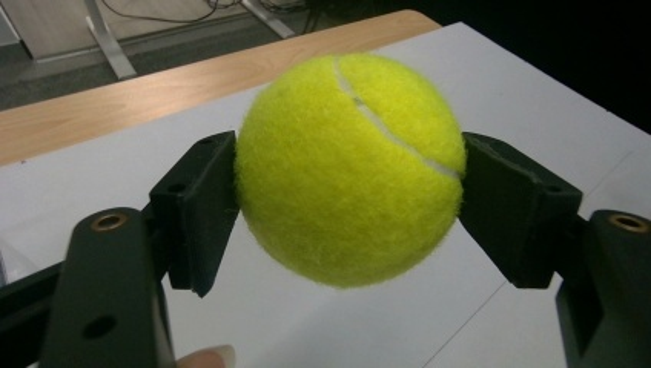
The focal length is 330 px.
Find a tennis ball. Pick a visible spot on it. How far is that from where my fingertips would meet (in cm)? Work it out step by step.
Where the fingertips would meet: at (340, 169), depth ≈ 10.8 cm
Tennis ball: at (350, 157), depth ≈ 8.0 cm
Forward = object depth - fingertip depth = 8.0 - 10.8 = -2.8 cm
Right of the fingertips ≈ 0.1 cm
Down from the fingertips ≈ -0.2 cm
Straight-line distance = sqrt(forward^2 + right^2 + down^2) = sqrt((-2.8)^2 + 0.1^2 + (-0.2)^2) = 2.8 cm
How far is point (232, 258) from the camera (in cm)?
24.0
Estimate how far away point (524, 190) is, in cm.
8.0
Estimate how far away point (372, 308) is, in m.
0.23
